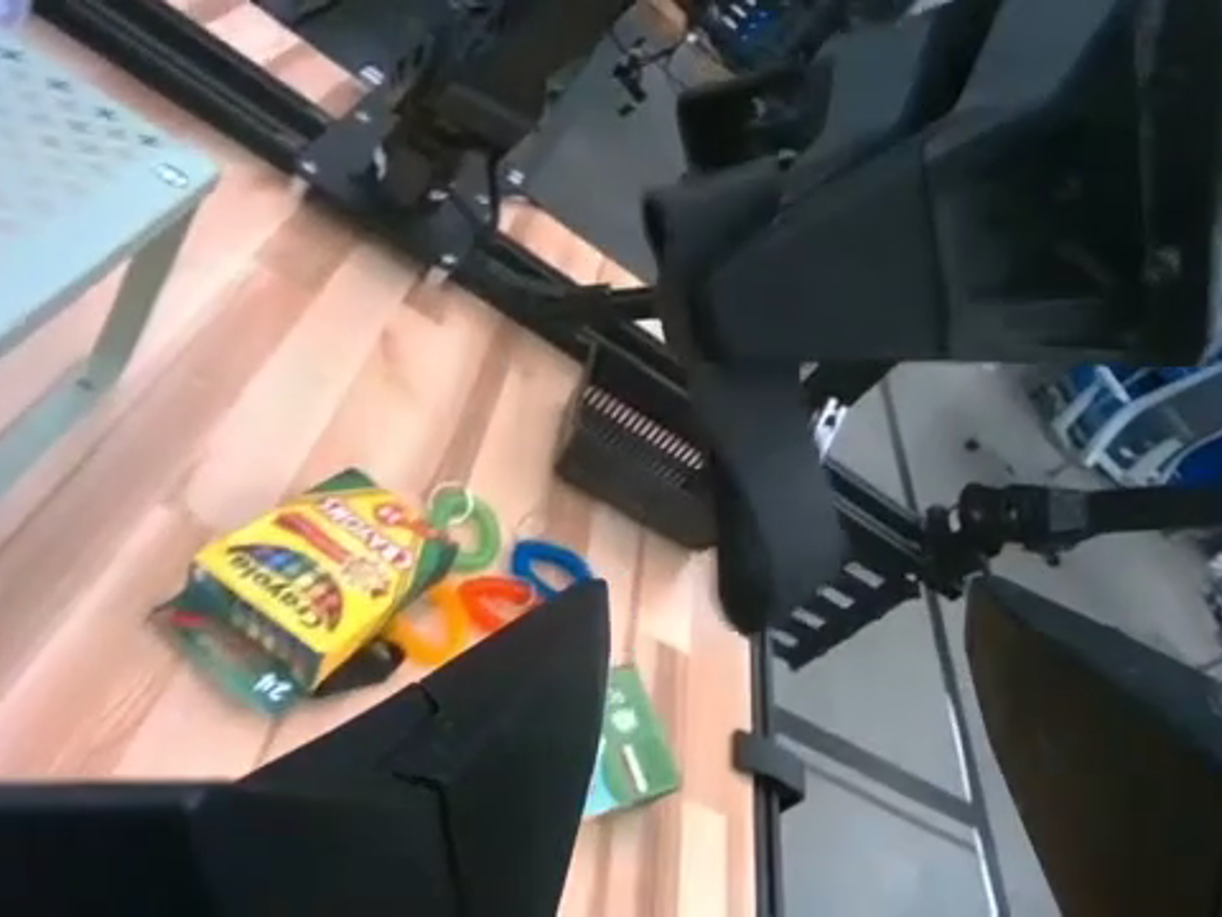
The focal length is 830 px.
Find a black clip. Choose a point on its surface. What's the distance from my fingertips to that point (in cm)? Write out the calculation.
Where the fingertips would meet: at (799, 611), depth ≈ 11.0 cm
Black clip: at (765, 760), depth ≈ 52.6 cm
Ahead = object depth - fingertip depth = 52.6 - 11.0 = 41.6 cm
Right of the fingertips ≈ 1.6 cm
Down from the fingertips ≈ 16.8 cm
Straight-line distance = sqrt(ahead^2 + right^2 + down^2) = sqrt(41.6^2 + 1.6^2 + 16.8^2) = 44.9 cm
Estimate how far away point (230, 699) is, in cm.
34.7
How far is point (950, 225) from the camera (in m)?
0.119
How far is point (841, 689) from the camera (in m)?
2.152
